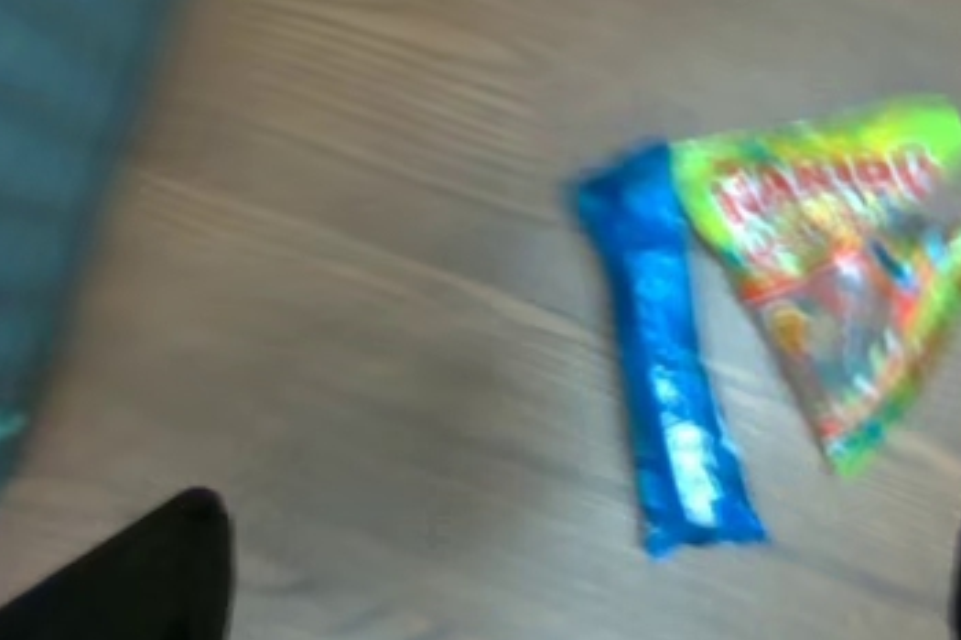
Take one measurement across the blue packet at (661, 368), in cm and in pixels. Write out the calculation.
True size ≈ 18.2 cm
Edge pixels: (611, 165), (705, 541)
Size in pixels = √((705 − 611)² + (541 − 165)²) = 388 px
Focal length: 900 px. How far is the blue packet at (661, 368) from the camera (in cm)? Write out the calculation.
Distance from the camera = focal length × true size ÷ size in pixels = 900 × 18.2 ÷ 388 = 42.2 cm
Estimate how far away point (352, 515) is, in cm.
43.7
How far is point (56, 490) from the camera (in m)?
0.43
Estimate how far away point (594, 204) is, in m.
0.43
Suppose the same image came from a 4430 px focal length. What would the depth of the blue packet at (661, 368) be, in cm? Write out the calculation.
Distance from the camera = focal length × true size ÷ size in pixels = 4430 × 18.2 ÷ 388 = 207.8 cm
